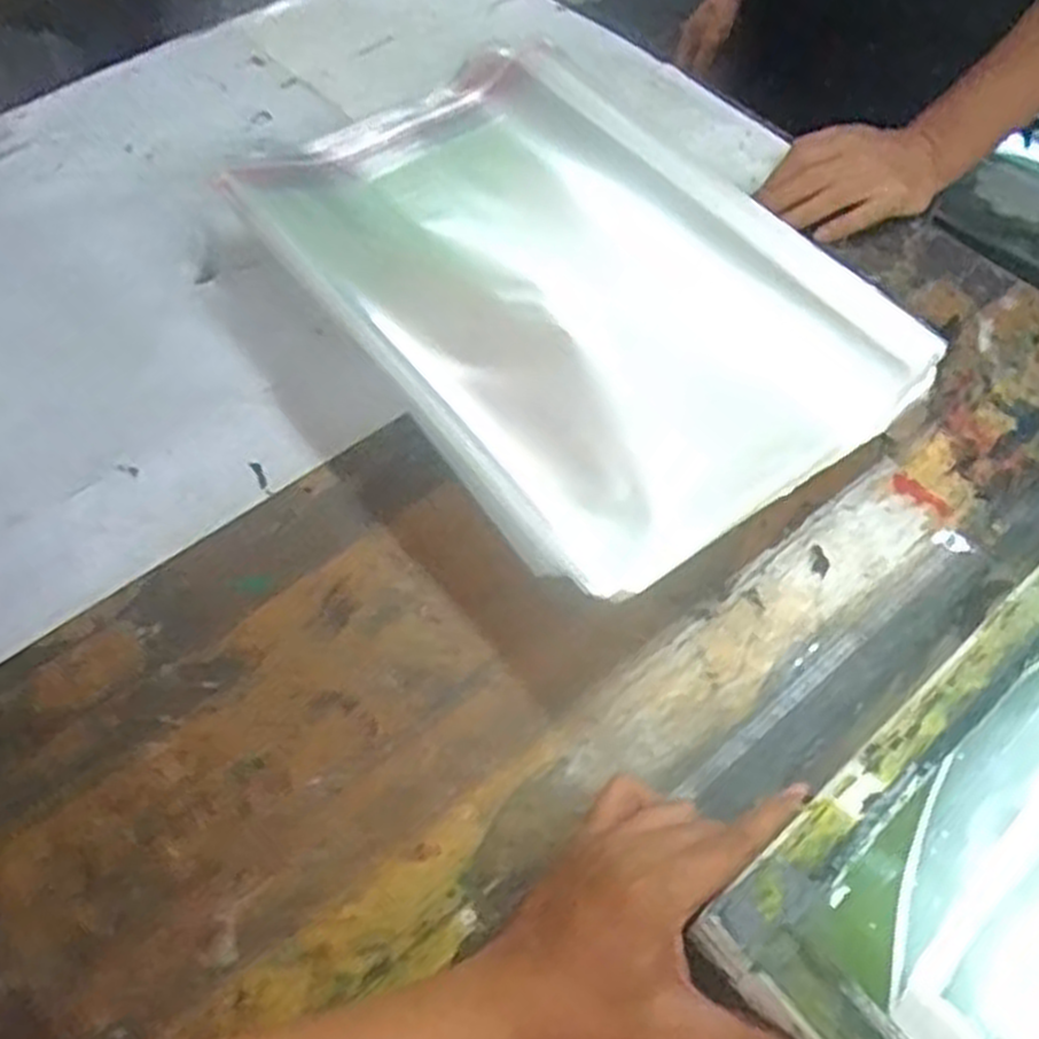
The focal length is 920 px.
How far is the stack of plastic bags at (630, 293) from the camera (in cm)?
57.9
